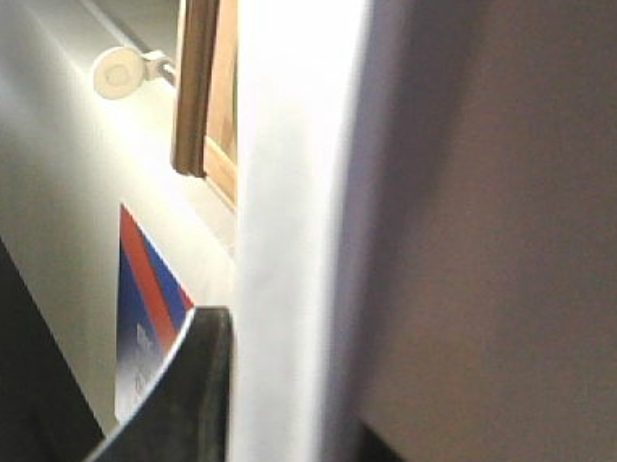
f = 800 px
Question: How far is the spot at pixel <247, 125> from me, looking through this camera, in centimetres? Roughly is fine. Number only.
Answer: 9

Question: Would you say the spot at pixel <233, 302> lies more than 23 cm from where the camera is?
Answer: No.

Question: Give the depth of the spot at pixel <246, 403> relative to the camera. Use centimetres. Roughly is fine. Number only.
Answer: 10

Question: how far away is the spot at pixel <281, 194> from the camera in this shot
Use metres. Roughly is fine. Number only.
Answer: 0.09

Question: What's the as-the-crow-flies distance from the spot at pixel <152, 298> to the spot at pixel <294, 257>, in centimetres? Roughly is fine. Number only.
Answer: 133

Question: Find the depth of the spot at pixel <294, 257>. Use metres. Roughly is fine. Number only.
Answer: 0.09

